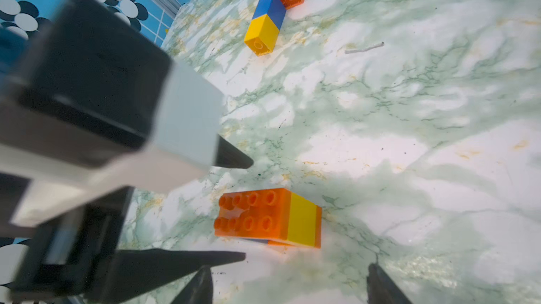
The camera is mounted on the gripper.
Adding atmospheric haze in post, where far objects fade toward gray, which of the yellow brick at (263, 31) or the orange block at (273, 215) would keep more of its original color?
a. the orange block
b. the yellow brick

a.

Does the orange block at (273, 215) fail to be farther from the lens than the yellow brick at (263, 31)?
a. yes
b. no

a.

